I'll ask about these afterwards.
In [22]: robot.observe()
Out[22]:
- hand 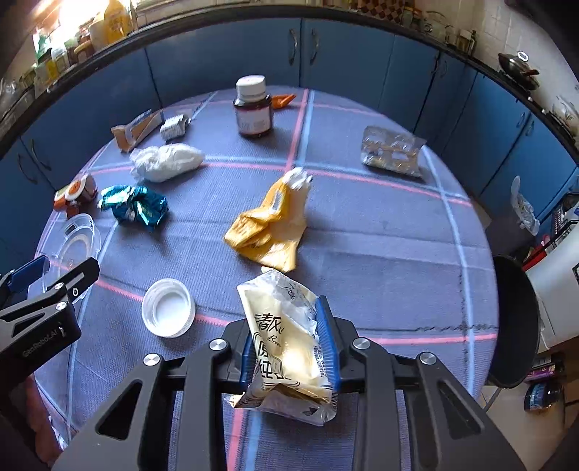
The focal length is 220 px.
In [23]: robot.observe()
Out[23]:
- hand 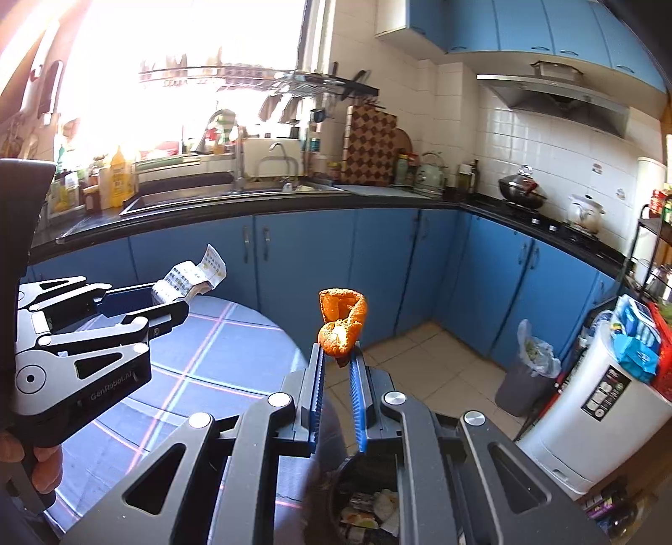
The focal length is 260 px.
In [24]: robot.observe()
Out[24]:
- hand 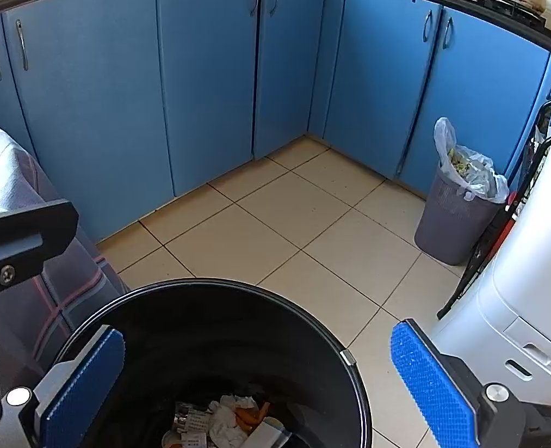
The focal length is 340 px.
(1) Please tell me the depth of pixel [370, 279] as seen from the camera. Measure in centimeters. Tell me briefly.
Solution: Roughly 95.8 centimeters.
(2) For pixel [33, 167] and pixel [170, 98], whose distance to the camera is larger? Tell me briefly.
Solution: The farther one is pixel [170, 98].
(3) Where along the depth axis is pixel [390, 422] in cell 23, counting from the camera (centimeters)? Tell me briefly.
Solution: The depth is 6.9 centimeters.
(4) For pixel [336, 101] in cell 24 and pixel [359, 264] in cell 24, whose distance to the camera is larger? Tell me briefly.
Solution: Pixel [336, 101] in cell 24 is the farther one.
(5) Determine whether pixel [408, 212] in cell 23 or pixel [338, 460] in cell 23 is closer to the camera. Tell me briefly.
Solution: Pixel [338, 460] in cell 23 is the nearer one.
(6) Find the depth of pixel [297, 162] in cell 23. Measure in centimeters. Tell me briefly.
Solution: Roughly 113.9 centimeters.
